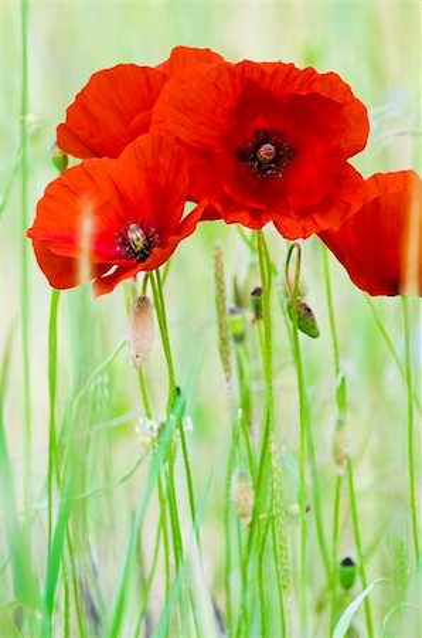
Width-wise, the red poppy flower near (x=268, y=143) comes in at 7.2 cm.
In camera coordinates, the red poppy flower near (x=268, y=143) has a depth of 77.9 cm.
